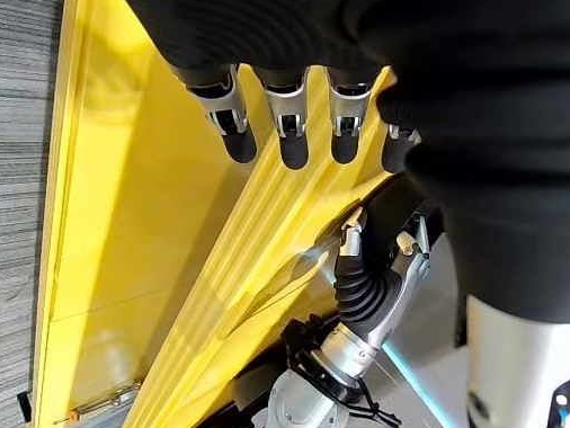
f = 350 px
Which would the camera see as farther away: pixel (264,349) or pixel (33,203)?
That's pixel (33,203).
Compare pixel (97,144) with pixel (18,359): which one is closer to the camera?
Pixel (97,144) is nearer the lens.
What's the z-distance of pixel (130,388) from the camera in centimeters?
138.0 cm or so.
